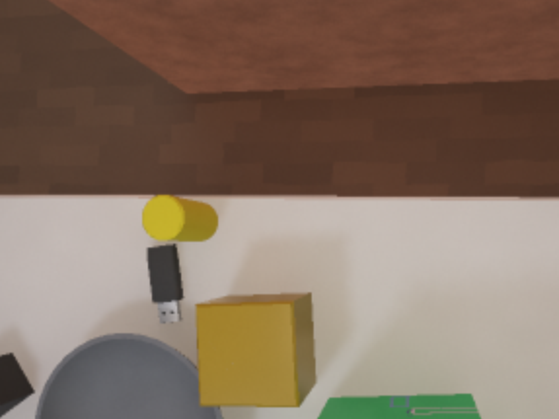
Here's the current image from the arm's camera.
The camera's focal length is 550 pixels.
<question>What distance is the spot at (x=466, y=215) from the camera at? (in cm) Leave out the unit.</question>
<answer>28.8</answer>
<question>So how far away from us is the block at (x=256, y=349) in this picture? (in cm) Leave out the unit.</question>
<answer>25.9</answer>
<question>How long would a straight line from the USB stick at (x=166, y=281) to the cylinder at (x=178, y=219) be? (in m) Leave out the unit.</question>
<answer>0.060</answer>
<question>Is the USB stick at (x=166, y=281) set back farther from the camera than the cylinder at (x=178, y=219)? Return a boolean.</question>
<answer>True</answer>
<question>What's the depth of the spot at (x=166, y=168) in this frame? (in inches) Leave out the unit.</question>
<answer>52.8</answer>
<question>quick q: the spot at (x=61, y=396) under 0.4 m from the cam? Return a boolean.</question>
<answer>True</answer>
